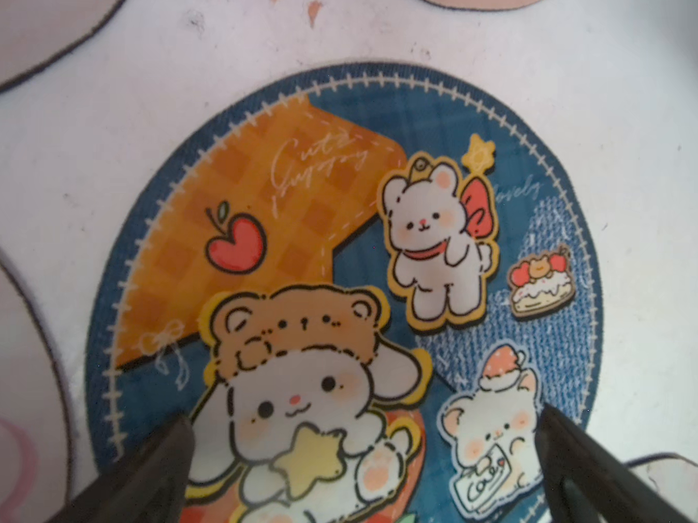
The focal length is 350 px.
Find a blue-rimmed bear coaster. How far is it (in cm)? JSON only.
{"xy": [349, 297], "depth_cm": 11.2}
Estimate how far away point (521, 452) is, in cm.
13.6
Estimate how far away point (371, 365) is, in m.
0.115
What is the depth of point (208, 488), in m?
0.100
